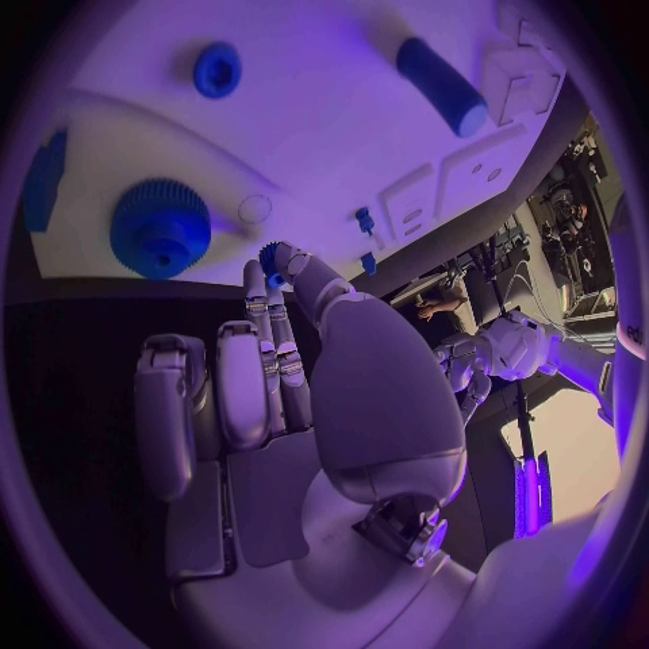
Which one is closer up, pixel (327, 165) or the blue gear at (161, 227)?
Answer:
the blue gear at (161, 227)
Camera-to-pixel (367, 141) range? I need it in mm. No need to be exact. Write numbers in words.
Answer:
eighty-five millimetres
Is pixel (456, 302) more than 700 millimetres from where the picture was taken?
Answer:
yes
